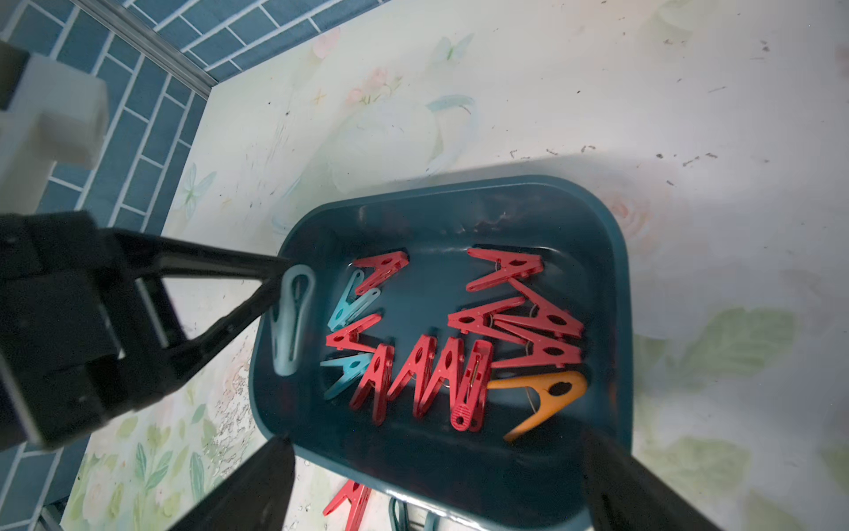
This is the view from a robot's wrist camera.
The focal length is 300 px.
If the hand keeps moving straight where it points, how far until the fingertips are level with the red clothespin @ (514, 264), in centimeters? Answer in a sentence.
In the gripper's forward direction, the gap from the tips to the red clothespin @ (514, 264) measures 13.8 cm.
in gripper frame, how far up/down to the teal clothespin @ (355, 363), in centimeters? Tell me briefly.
Go 9.0 cm down.
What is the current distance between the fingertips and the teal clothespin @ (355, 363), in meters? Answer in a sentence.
Measured from the fingertips, the teal clothespin @ (355, 363) is 0.174 m away.
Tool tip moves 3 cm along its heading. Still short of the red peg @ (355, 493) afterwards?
yes
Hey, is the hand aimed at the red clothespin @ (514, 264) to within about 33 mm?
no
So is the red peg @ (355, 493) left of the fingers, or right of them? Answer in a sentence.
Aligning the TCP with the red peg @ (355, 493) requires a shift to the left.
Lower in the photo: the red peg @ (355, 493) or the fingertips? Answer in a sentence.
In the photo, the red peg @ (355, 493) appears lower than the fingertips.
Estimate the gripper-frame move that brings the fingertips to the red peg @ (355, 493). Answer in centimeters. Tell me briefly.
Move 5.6 cm left, 14.8 cm down and 6.9 cm forward.
